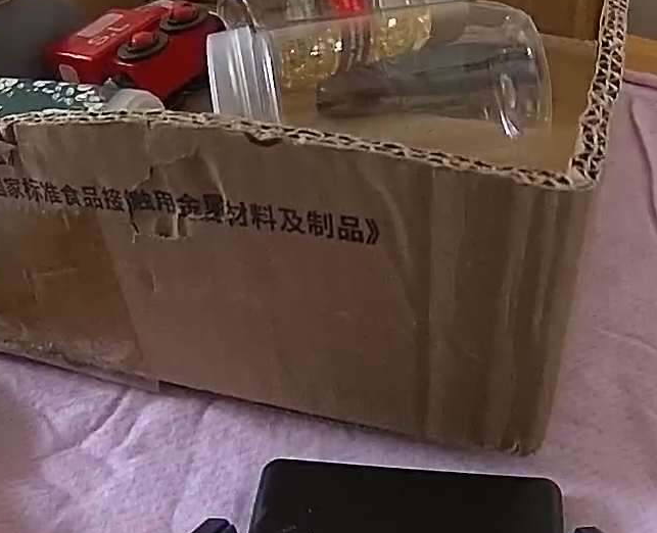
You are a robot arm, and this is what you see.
> Need depth of the spot at pixel [219, 216] from the camera. Give it in millimetres. Answer in a sentence.
Along the camera's viewing axis, the spot at pixel [219, 216] is 146 mm out.
> Guess how far the spot at pixel [237, 87] is from the lens. Give it in millimetres. Answer in a sentence.
From the lens, the spot at pixel [237, 87] is about 190 mm away.
> Depth of the spot at pixel [410, 132] from the viewer in millimetres? Answer in a sentence.
The spot at pixel [410, 132] has a depth from the camera of 251 mm.
> How far into the scene is the spot at pixel [128, 139], counting from the camera in millimetres? Answer in a sentence.
The distance between the lens and the spot at pixel [128, 139] is 140 mm.
> Next, the distance between the spot at pixel [72, 42] and the spot at pixel [410, 132]. Give it in millimetres. Answer in a sentence.
The distance of the spot at pixel [72, 42] from the spot at pixel [410, 132] is about 130 mm.
> Give the depth of the spot at pixel [72, 42] relative to the camera. Give it in millimetres. Answer in a sentence.
The spot at pixel [72, 42] has a depth from the camera of 266 mm.
> How far off is the spot at pixel [143, 271] from whoever took this picture in millimetres? Answer in a sentence.
Judging by eye, the spot at pixel [143, 271] is 162 mm from the camera.
